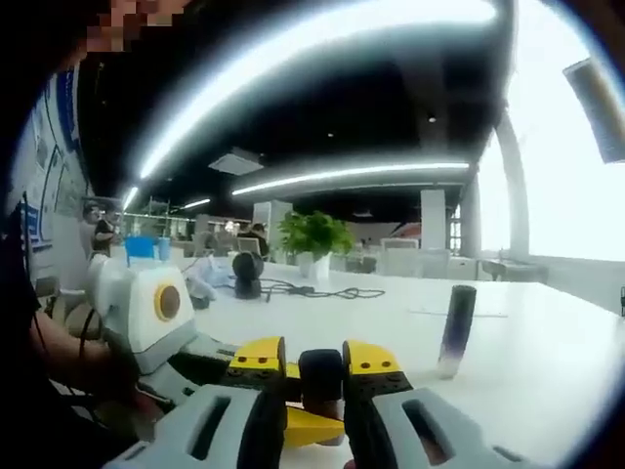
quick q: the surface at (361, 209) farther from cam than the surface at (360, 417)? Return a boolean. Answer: True
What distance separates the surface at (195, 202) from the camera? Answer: 4.67 m.
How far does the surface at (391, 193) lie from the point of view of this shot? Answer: 4.90 m.
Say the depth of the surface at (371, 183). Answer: 4.60 m.
